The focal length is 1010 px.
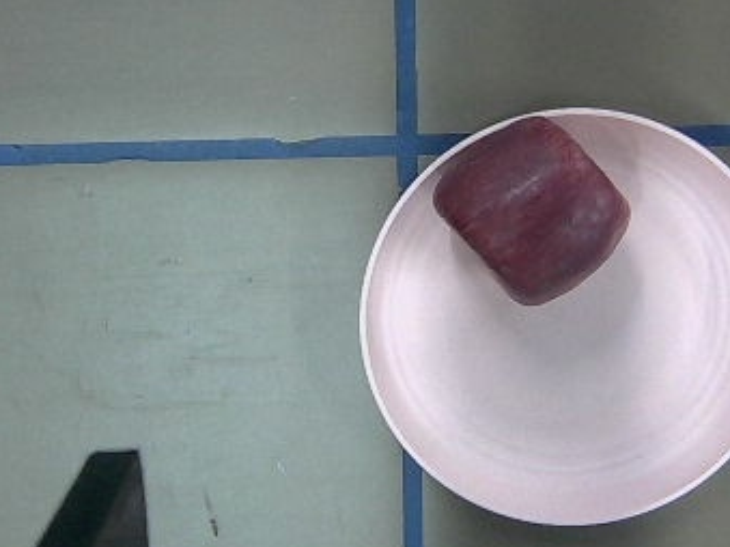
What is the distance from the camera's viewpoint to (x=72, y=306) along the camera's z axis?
49.7 centimetres

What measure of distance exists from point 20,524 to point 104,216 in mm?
167

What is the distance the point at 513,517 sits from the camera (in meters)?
0.510

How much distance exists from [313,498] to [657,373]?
0.181 m

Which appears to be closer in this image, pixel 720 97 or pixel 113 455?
pixel 113 455

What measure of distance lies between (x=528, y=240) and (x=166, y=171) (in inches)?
7.17

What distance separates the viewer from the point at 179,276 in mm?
492

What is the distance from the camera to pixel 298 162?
479mm

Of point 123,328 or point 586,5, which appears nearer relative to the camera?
point 586,5

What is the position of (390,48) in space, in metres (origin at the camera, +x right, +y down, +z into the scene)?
(0.012, -0.105, 0.466)

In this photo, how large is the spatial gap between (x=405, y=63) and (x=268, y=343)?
0.151 meters

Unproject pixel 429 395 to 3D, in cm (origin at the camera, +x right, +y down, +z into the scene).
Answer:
(3.1, 5.9, 48.9)

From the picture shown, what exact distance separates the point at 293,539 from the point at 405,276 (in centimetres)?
15.0

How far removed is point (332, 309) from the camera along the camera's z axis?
492mm

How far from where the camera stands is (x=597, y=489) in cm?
48.8

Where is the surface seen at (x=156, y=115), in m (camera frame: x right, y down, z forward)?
(-0.099, -0.075, 0.477)

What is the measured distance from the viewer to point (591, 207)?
1.329 feet

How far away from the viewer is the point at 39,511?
1.705ft

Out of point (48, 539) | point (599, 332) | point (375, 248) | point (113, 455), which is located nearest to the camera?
point (48, 539)

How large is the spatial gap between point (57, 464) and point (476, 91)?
280mm

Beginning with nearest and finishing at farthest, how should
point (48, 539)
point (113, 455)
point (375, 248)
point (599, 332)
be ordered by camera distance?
point (48, 539), point (113, 455), point (375, 248), point (599, 332)

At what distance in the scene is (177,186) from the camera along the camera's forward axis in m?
0.483
